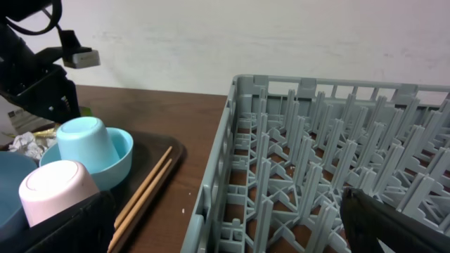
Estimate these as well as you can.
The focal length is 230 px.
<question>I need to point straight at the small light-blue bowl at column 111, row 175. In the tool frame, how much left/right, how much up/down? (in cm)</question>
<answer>Go 14.7 cm left and 11.2 cm down.</answer>
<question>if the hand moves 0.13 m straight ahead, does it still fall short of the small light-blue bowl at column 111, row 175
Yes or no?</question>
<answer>yes</answer>
